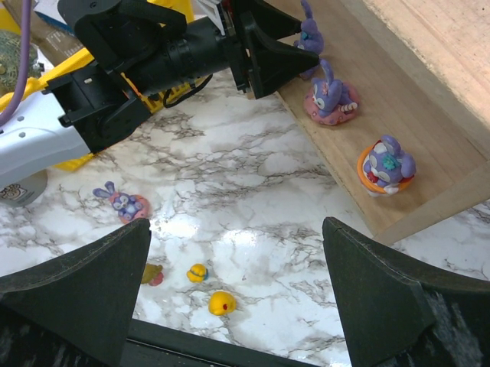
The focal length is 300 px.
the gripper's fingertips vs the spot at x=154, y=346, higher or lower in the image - higher
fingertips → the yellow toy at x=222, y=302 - 37.2 centimeters
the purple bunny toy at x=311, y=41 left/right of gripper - right
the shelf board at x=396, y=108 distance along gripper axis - 22.0 centimeters
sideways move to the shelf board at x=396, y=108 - 18.9 centimeters to the right
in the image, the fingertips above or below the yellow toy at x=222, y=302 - above
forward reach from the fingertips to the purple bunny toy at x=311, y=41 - 26.9 centimeters
